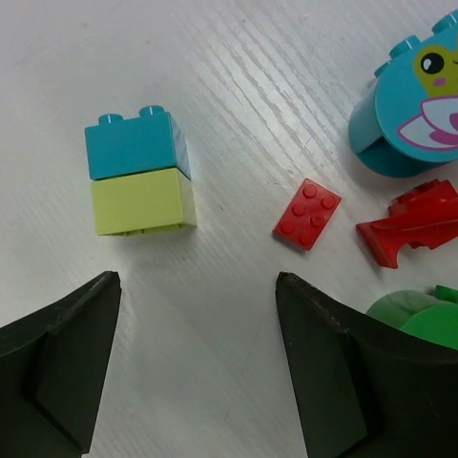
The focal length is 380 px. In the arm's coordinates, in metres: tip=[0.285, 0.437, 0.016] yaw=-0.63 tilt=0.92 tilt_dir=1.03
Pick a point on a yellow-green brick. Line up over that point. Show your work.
Yellow-green brick: pixel (152, 200)
Going straight down, the gripper lands at: (198, 278)
Offset right in the picture ≈ -0.011 m
Offset up in the picture ≈ 0.029 m
Picture right, in the arm's axes = (cos(yaw), sin(yaw)) = (cos(-0.63), sin(-0.63)) = (0.808, -0.589)
Picture up, in the arm's axes = (-sin(yaw), cos(yaw)) = (0.589, 0.808)
Move = offset right * picture right + offset up * picture up = -0.011 * (0.808, -0.589) + 0.029 * (0.589, 0.808) = (0.008, 0.030) m
Goal = tip + move = (0.285, 0.437) + (0.008, 0.030) = (0.293, 0.467) m
Distance to move = sqrt(0.008^2 + 0.030^2) = 0.031 m
Lined up to begin with (within 0.02 m)? 0.031 >= 0.02, so no
